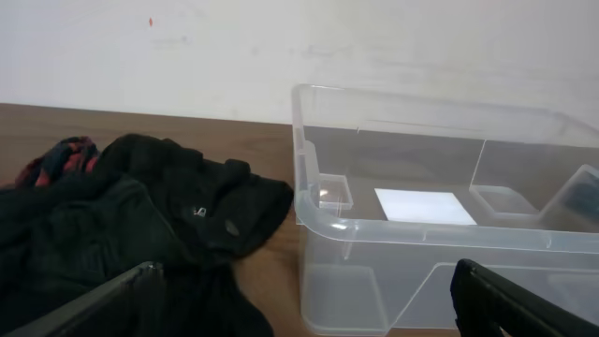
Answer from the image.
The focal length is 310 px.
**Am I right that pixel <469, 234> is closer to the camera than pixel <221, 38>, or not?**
Yes.

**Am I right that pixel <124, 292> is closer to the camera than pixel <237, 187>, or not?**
Yes.

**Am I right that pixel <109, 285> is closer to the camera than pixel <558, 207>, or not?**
Yes.

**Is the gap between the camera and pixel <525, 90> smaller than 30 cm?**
No.

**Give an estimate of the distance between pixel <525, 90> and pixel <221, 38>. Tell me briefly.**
62.6 cm

